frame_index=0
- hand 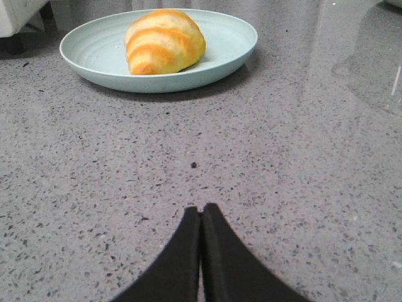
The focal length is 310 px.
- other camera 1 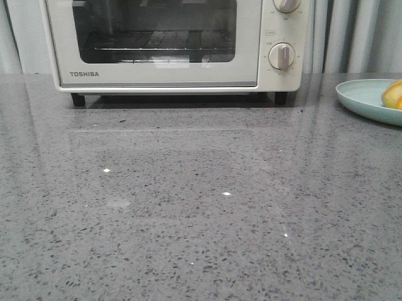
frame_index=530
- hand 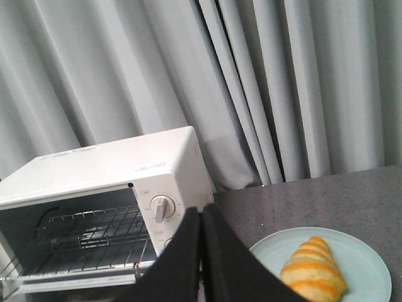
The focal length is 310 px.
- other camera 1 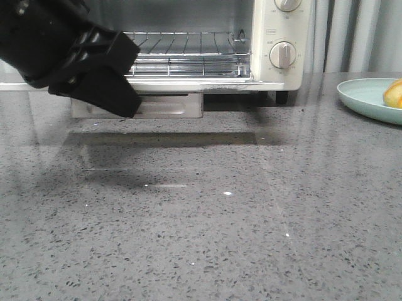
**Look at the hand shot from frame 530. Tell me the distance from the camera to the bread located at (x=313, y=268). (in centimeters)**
41 centimeters

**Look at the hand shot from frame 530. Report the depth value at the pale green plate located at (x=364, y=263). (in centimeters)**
44 centimeters

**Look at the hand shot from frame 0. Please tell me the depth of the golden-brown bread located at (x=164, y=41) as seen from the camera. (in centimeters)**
29 centimeters

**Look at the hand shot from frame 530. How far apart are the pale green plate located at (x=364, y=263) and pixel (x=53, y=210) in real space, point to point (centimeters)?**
60 centimeters

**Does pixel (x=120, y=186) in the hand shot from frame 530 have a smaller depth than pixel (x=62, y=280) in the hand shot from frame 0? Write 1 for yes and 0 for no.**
0

